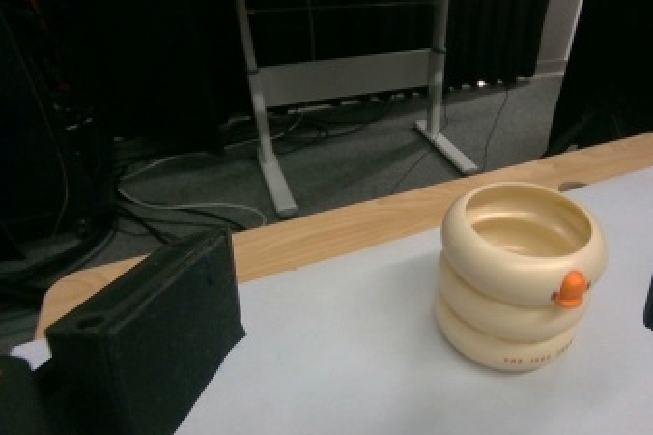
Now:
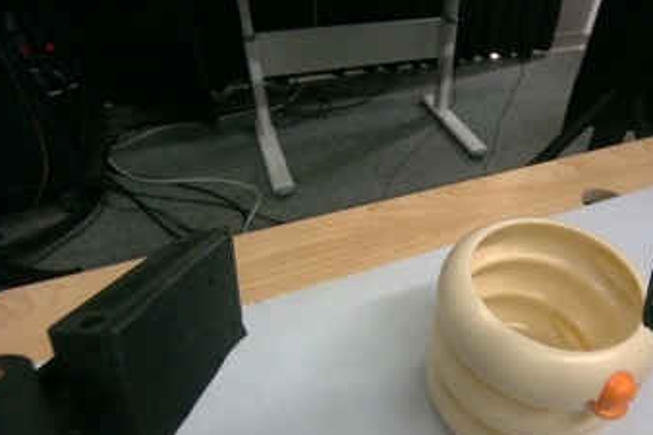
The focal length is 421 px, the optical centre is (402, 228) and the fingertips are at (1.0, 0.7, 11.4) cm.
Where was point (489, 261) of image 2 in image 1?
[480, 218]
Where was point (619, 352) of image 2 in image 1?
[572, 259]
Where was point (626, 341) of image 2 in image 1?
[578, 251]
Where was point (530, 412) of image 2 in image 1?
[514, 312]
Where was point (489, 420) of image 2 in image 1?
[486, 328]
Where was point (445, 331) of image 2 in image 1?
[449, 260]
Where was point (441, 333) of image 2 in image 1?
[446, 263]
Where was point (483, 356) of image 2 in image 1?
[478, 269]
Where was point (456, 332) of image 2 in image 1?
[457, 257]
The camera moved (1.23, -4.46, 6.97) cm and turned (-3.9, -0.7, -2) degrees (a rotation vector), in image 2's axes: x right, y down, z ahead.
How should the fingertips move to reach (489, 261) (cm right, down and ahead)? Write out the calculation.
Match in image 1: (480, 218)
Lens distortion: small
With the camera's turn undone = (480, 218) rotated by (3.9, 0.7, 2) degrees = (486, 192)
Parallax in y = 192 − 261 = -69 px
Pixels from centre = 192 − 228 = -36 px
Depth = (focal length × move down − pixels from centre × move ahead) ÷ parallax = (421 × (-4.46) − (-36) × 6.97) ÷ (-69) = (-1877.66 − (-250.92)) ÷ (-69) = -1626.74 ÷ (-69) = 23.6 cm
Right of the camera = (x − centre x) × depth ÷ focal length = (489 − 402) × 23.6 ÷ 421 = 4.9 cm
Down from the camera = (y − centre y) × depth ÷ focal length = (261 − 228) × 23.6 ÷ 421 = 1.8 cm
Offset = (right, down, depth) − fingertips = (4.9, 1.8, 23.6) − (1.0, 0.7, 11.4) = (3.9, 1.1, 12.2) cm
Is that point where the fingertips would close? no
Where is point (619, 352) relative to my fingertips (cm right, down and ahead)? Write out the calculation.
Match in image 1: (572, 259)
Lens distortion: small
With the camera's turn undone = (572, 259) rotated by (3.9, 0.7, 2) degrees = (577, 236)
Parallax in y = 236 − 352 = -116 px
Pixels from centre = 236 − 228 = 8 px
Depth = (focal length × move down − pixels from centre × move ahead) ÷ parallax = (421 × (-4.46) − 8 × 6.97) ÷ (-116) = (-1877.66 − 55.76) ÷ (-116) = -1933.42 ÷ (-116) = 16.7 cm
Right of the camera = (x − centre x) × depth ÷ focal length = (619 − 402) × 16.7 ÷ 421 = 8.6 cm
Down from the camera = (y − centre y) × depth ÷ focal length = (352 − 228) × 16.7 ÷ 421 = 4.9 cm
Offset = (right, down, depth) − fingertips = (8.6, 4.9, 16.7) − (1.0, 0.7, 11.4) = (7.6, 4.2, 5.3) cm
Is that point where the fingertips would close? no
